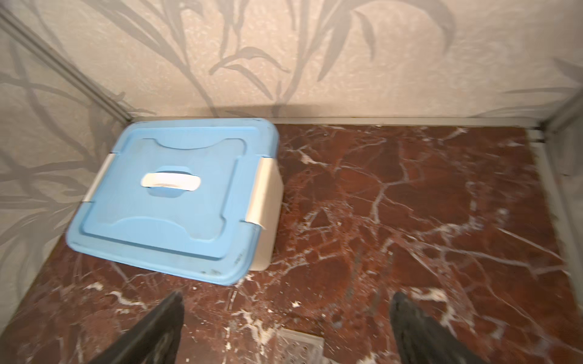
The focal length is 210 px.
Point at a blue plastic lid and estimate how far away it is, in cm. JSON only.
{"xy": [177, 231], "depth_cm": 29.2}
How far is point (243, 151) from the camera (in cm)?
32.2
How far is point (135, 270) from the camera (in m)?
0.487
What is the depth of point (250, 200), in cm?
28.2
